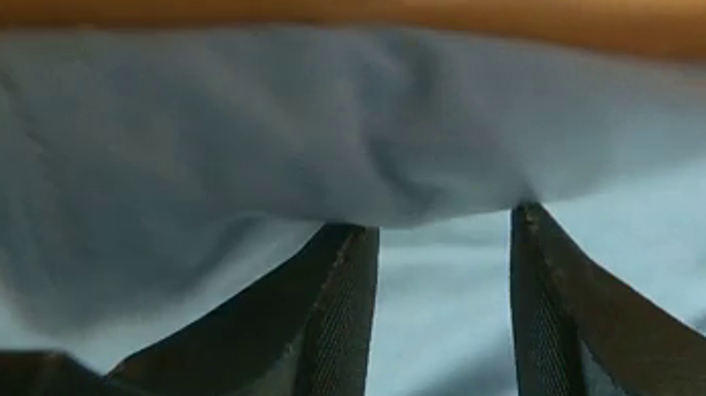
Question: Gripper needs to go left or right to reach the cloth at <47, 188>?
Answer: left

